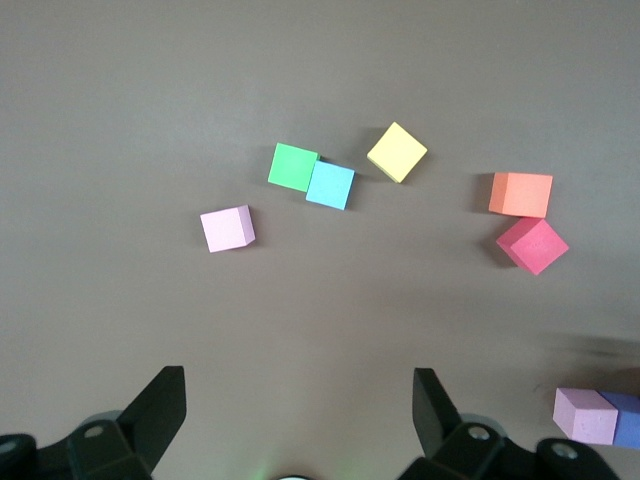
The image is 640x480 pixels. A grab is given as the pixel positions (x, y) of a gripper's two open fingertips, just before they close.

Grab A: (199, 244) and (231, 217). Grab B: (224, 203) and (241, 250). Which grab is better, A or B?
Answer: B

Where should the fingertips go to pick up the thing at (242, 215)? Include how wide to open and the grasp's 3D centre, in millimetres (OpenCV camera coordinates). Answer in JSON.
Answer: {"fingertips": [[223, 204], [239, 250]], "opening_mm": 77, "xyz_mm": [-147, -27, 626]}

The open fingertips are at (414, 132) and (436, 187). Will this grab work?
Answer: No

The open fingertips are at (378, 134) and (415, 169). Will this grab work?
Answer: Yes

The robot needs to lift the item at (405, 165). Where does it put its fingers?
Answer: [[374, 136], [415, 171]]

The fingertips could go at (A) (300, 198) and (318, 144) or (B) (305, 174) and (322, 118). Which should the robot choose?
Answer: A

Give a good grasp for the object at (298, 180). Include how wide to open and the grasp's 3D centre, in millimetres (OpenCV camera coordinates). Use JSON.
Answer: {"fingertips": [[305, 204], [320, 148]], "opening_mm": 90, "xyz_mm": [-16, -104, 601]}

